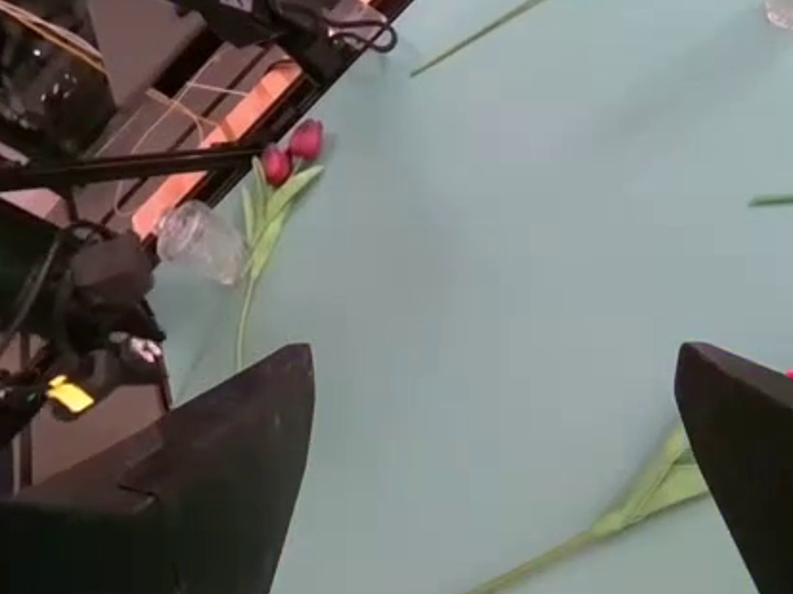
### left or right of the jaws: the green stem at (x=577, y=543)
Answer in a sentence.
That's right.

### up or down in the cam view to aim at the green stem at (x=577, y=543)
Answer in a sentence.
The answer is down.

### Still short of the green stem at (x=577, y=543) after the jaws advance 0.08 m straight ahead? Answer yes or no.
yes

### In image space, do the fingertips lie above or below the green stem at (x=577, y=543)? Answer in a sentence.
The fingertips appear above the green stem at (x=577, y=543) in the image.

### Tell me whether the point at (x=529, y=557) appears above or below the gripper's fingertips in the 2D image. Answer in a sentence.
The point at (x=529, y=557) appears below the gripper's fingertips in the 2D image.

